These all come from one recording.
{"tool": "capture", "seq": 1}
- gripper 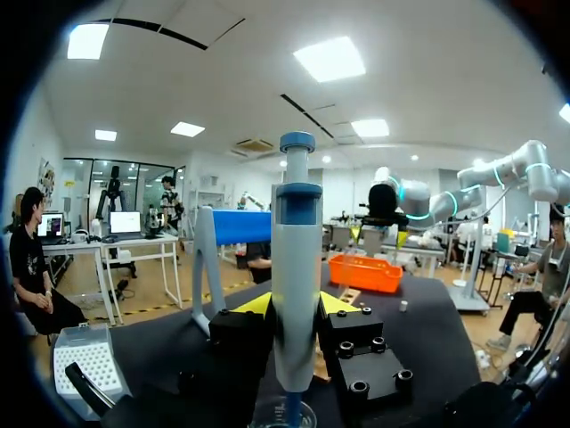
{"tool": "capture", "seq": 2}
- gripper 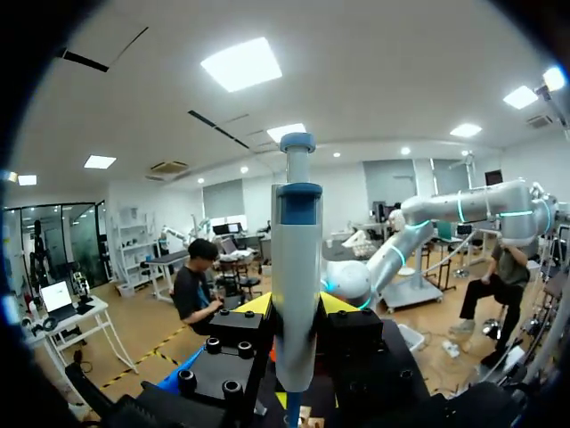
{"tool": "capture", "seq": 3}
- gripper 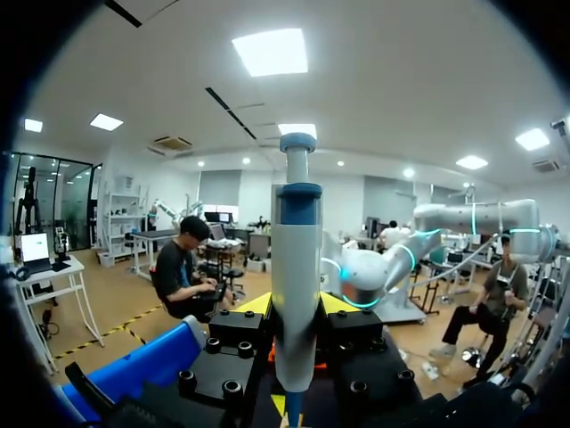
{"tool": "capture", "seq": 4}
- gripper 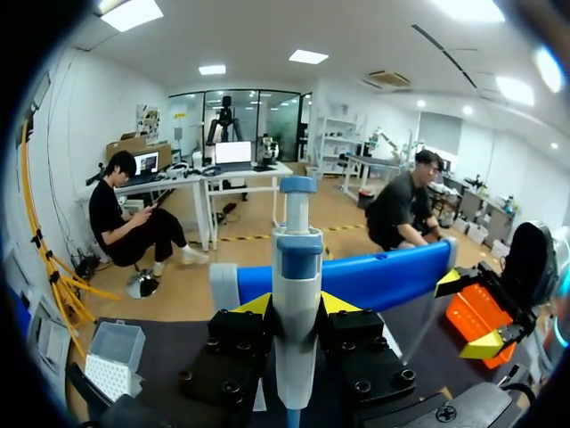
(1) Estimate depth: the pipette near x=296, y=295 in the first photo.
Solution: 0.080m
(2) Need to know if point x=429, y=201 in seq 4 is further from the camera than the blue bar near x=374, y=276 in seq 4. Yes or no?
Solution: yes
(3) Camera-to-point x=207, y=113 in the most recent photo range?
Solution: 4.332m
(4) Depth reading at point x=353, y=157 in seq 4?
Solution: 3.084m
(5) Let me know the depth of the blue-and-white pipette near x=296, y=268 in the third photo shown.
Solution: 0.088m
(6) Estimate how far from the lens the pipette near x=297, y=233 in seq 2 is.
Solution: 0.088m
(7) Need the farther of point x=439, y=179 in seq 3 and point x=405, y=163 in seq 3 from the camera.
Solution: point x=439, y=179 in seq 3
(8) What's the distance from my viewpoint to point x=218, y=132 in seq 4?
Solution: 2.596m
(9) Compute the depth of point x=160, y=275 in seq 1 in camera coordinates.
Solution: 2.293m
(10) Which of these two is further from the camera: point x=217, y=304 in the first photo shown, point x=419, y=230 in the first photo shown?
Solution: point x=419, y=230 in the first photo shown
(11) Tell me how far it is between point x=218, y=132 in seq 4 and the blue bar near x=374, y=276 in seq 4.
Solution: 3.129m
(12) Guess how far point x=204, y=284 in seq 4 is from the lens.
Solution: 1.346m
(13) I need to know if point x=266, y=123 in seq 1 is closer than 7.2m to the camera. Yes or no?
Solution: yes
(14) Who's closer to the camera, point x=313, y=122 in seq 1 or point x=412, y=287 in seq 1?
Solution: point x=412, y=287 in seq 1
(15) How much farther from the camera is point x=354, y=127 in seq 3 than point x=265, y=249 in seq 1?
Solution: 0.931m
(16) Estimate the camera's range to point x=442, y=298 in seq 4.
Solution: 0.414m
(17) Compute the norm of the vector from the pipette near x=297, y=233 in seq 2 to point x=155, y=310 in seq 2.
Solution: 3.398m
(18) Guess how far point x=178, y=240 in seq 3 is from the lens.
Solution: 1.223m
